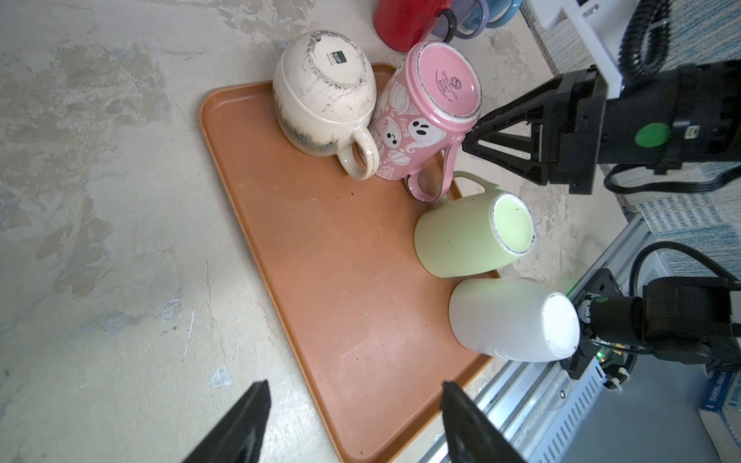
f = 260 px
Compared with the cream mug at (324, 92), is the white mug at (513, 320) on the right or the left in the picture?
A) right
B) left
A)
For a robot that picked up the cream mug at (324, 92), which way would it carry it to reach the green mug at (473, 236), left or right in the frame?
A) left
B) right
B)
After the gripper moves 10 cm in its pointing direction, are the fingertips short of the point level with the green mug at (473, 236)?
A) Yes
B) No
A)
